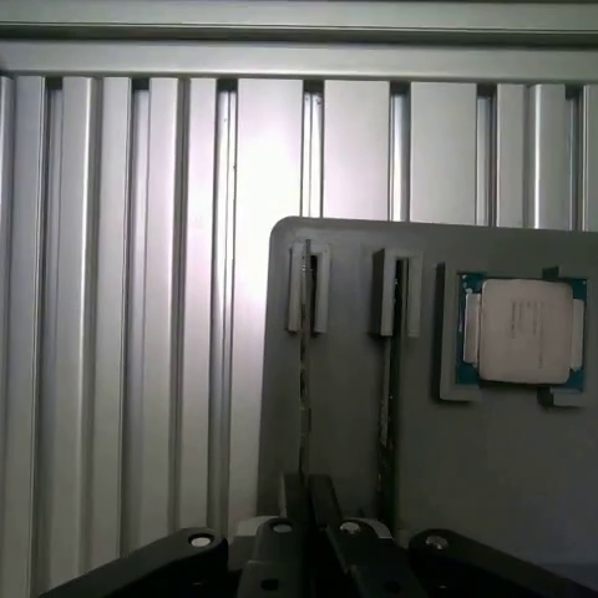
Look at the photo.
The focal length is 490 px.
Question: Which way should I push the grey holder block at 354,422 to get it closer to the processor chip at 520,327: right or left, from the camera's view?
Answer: right

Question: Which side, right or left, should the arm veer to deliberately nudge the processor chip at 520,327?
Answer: right

